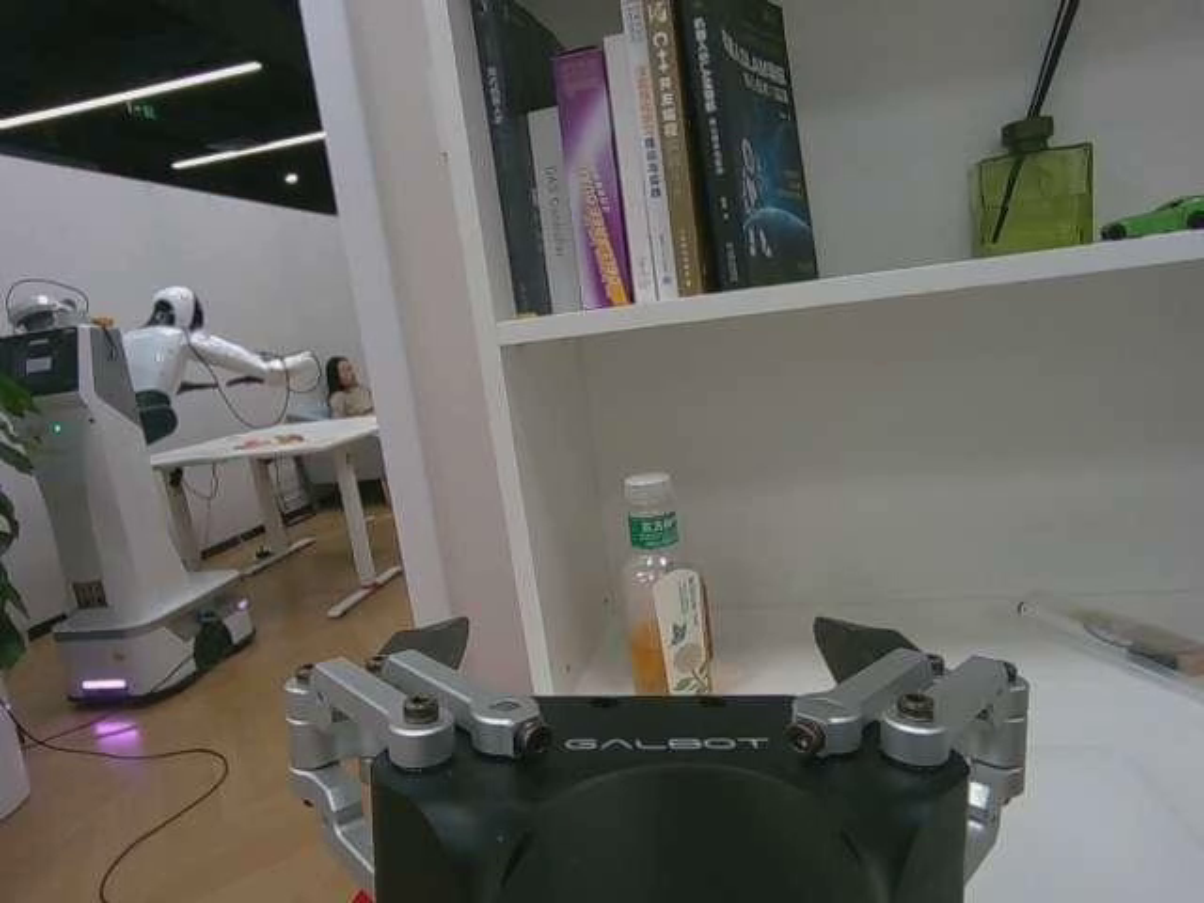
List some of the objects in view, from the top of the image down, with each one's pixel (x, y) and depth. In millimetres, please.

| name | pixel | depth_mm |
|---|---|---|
| dark blue book | [516, 53] | 601 |
| purple book | [580, 78] | 584 |
| white book | [621, 89] | 573 |
| white book | [544, 125] | 608 |
| dark blue book | [747, 151] | 595 |
| green glass bottle | [1035, 196] | 651 |
| white book | [661, 236] | 581 |
| brown book | [697, 273] | 575 |
| white robot | [158, 354] | 2760 |
| green plant | [15, 401] | 2081 |
| white table | [335, 439] | 3223 |
| white robot | [142, 625] | 2464 |
| white table | [1110, 807] | 442 |

